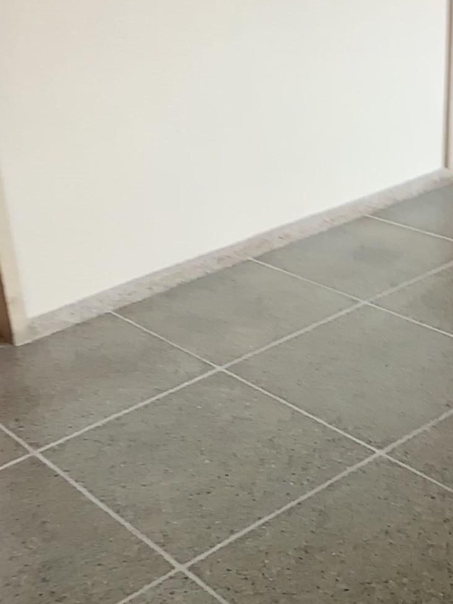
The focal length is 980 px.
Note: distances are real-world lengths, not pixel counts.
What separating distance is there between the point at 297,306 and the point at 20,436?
1.14 metres

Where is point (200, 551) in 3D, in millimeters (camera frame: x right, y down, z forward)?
(-62, 591, 2312)

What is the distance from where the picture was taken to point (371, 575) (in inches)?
86.5

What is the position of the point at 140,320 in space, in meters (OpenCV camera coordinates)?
(-0.31, 0.07, 3.50)

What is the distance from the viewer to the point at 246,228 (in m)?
4.00

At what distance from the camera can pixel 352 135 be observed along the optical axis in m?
4.23

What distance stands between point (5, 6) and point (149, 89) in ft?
2.04

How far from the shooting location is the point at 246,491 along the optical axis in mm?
2515

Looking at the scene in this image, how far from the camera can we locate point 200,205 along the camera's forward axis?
382cm

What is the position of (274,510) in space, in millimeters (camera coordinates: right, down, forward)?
(119, 520, 2440)

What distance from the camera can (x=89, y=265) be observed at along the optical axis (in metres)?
3.55

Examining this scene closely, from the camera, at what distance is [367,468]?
2577mm

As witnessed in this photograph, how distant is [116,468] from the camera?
2.65 metres

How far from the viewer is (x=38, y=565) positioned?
7.56 feet
